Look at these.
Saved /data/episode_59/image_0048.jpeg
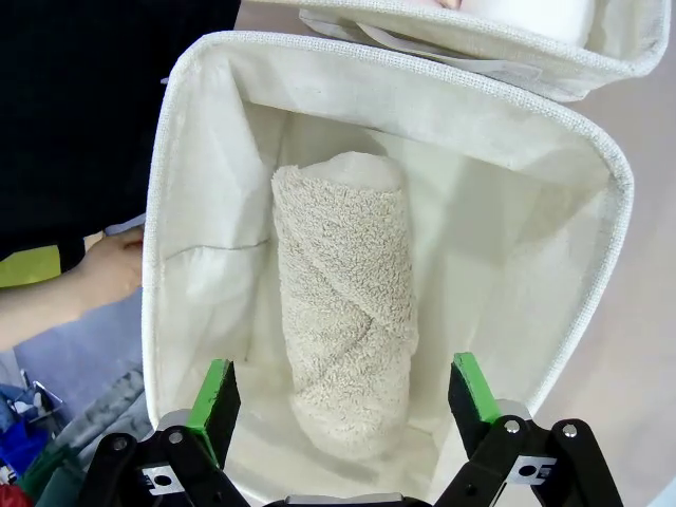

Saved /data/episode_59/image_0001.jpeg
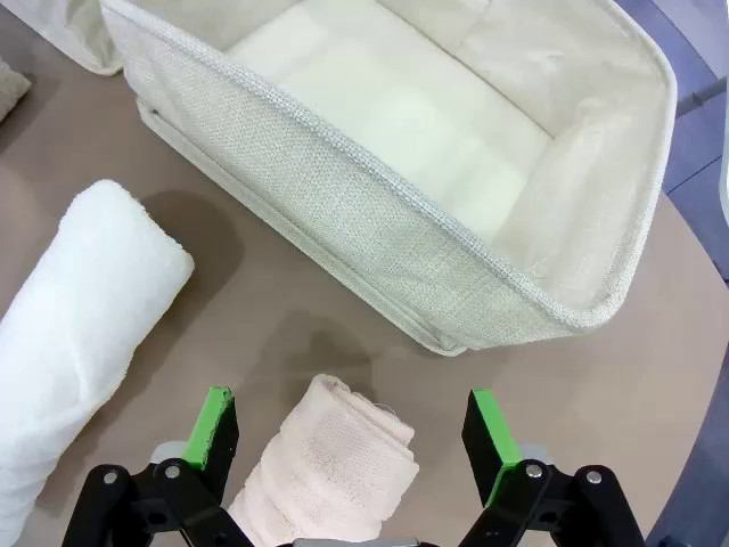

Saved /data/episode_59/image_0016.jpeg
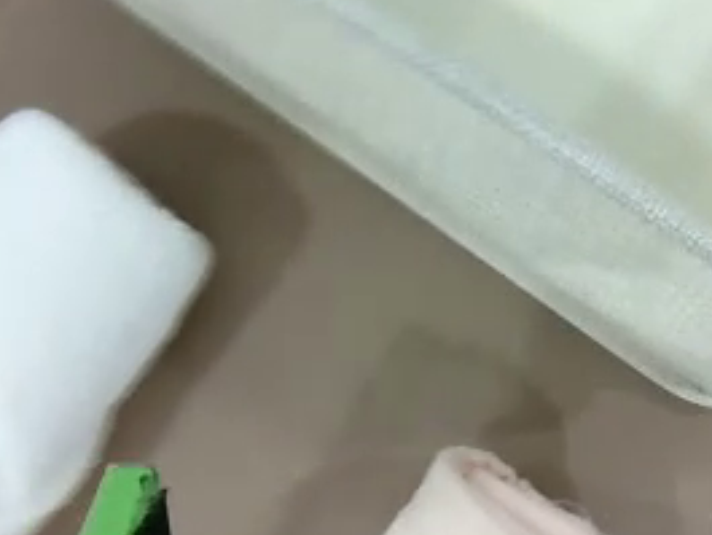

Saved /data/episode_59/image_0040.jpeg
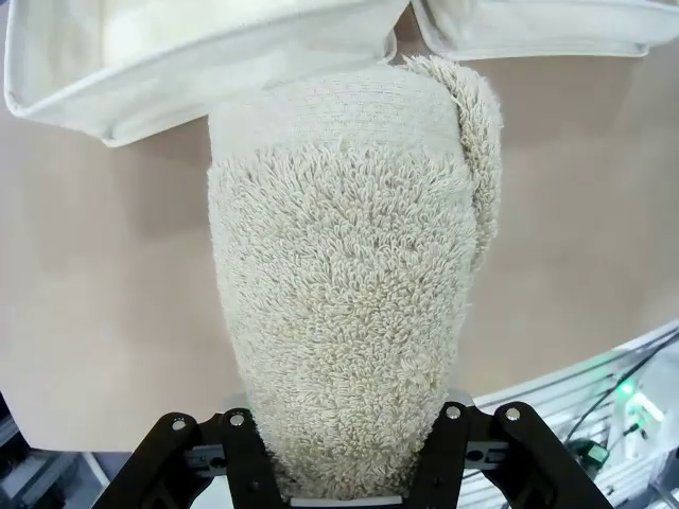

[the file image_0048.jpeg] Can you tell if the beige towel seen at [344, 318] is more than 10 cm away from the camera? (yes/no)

yes

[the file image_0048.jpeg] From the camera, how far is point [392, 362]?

approximately 24.2 cm

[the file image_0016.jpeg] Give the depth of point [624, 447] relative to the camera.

approximately 29.3 cm

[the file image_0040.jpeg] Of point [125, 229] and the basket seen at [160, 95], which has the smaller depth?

the basket seen at [160, 95]

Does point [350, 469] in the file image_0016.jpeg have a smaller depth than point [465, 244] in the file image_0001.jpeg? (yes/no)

no

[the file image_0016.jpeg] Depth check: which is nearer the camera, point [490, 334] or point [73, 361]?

point [73, 361]

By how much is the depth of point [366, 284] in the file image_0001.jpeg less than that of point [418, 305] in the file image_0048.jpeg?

5.3 cm

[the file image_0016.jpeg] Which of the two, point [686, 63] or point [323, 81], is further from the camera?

point [686, 63]

